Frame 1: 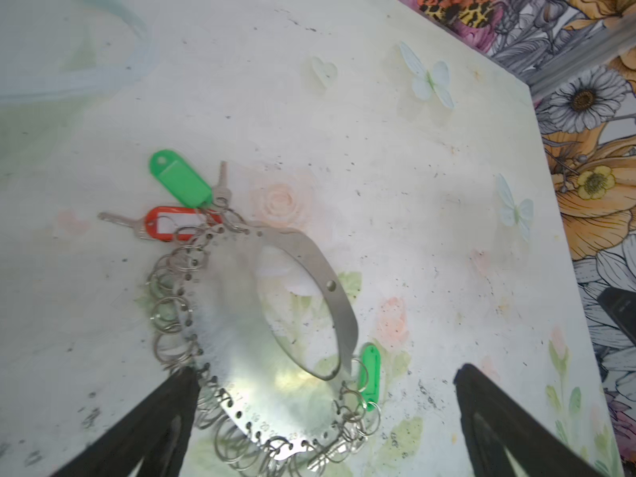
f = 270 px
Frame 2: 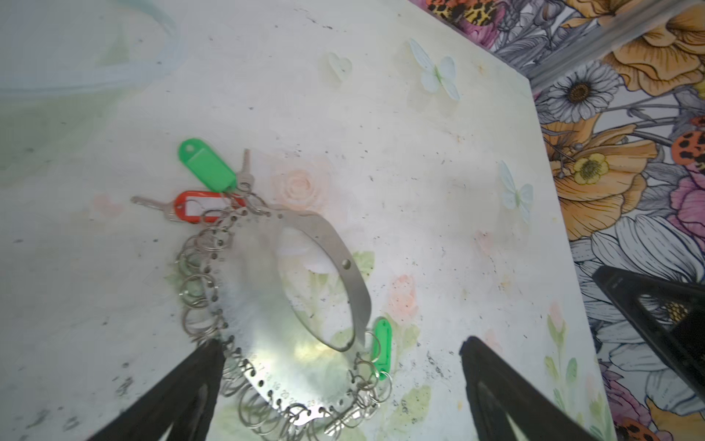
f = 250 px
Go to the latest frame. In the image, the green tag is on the left.
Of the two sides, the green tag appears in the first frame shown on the left.
